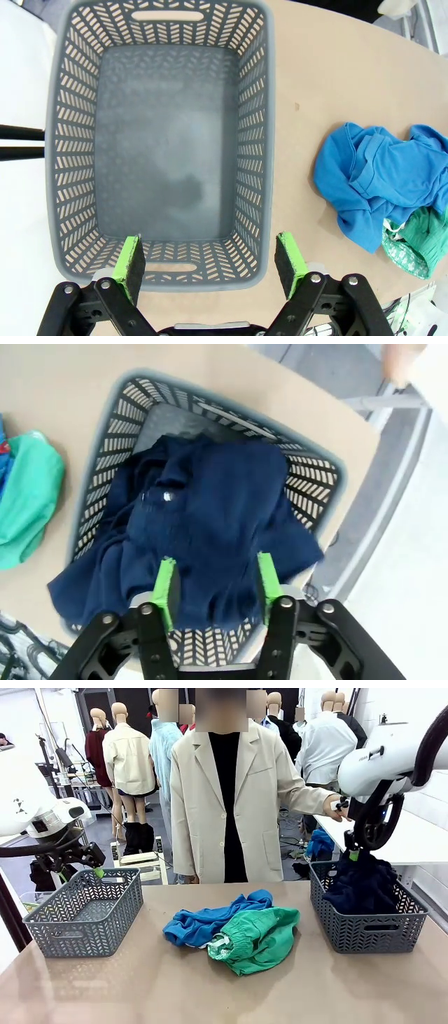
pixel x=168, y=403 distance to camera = 11.0 inches
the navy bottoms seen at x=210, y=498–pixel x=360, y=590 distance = 60.1 inches
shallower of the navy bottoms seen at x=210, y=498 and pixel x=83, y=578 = the navy bottoms seen at x=210, y=498
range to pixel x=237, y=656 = 11.2 inches
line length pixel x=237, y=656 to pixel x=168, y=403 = 12.5 inches
